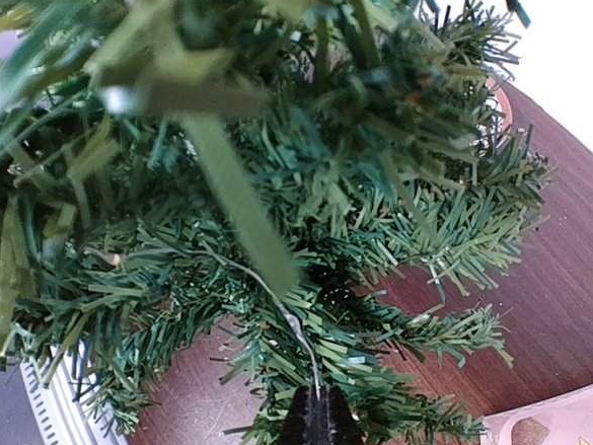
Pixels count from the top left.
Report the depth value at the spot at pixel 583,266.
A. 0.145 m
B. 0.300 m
B. 0.300 m

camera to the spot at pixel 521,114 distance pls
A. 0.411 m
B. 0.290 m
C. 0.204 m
A. 0.411 m

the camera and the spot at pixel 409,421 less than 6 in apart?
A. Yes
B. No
A. Yes

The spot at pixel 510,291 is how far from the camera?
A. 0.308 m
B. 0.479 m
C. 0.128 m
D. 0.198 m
A. 0.308 m

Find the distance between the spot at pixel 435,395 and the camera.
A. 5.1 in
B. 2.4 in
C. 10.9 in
C. 10.9 in

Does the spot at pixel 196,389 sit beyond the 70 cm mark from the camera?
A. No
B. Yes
A. No

